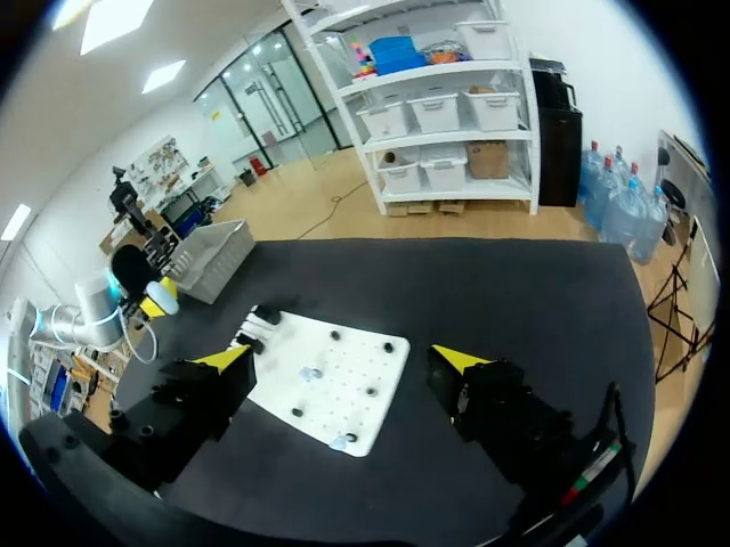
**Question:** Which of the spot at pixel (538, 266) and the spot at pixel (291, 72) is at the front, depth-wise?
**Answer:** the spot at pixel (538, 266)

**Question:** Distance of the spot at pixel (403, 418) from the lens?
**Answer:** 0.225 m

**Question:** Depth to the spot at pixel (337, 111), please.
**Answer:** 3.004 m

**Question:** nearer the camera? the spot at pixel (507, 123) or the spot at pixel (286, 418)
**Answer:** the spot at pixel (286, 418)

